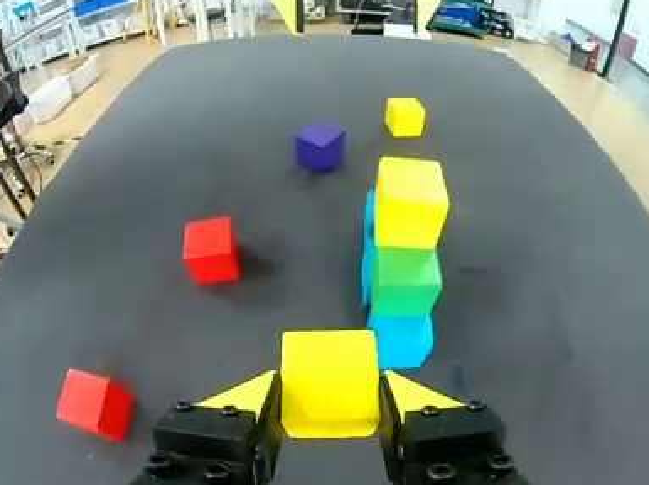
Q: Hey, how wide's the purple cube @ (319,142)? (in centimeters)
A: 4.0
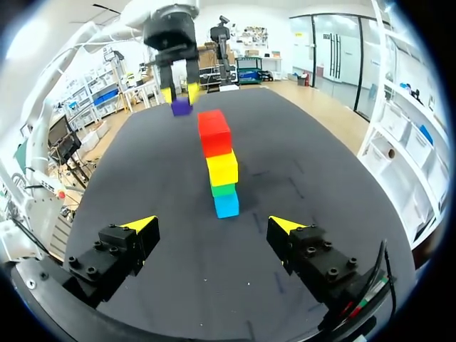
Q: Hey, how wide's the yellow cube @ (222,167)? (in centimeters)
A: 3.0
